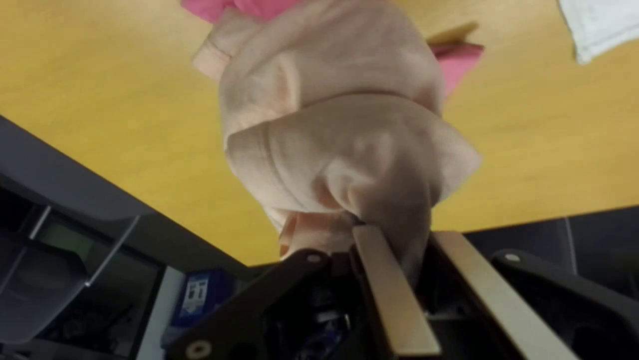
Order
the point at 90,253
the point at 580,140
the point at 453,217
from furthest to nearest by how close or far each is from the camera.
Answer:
1. the point at 90,253
2. the point at 453,217
3. the point at 580,140

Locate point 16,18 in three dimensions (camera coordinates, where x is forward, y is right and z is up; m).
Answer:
(0.405, -0.336, 0.181)

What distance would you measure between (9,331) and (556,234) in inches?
55.63

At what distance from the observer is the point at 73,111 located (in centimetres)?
53.2

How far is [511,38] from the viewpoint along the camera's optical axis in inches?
14.97

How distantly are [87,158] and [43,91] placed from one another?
0.525 feet

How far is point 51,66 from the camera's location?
461 millimetres

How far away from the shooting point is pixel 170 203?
29.63 inches

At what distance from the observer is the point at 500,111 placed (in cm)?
46.7

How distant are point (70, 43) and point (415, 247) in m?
0.479

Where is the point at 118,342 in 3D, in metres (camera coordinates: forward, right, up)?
(4.011, -2.217, -1.754)

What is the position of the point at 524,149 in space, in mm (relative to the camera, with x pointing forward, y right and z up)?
(523, 291, 47)

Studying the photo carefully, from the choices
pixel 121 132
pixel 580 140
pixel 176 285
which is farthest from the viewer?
pixel 176 285

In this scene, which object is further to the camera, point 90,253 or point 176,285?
point 176,285

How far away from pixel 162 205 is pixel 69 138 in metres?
0.225

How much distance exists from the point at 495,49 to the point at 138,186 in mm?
638

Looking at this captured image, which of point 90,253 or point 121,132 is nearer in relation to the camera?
point 121,132

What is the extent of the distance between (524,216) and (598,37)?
372mm

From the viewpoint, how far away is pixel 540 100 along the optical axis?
0.447 m

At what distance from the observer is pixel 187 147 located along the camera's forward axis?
58.5 centimetres

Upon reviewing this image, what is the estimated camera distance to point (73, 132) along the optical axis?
573 mm

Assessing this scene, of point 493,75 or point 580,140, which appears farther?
point 580,140

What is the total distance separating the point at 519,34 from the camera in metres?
0.376
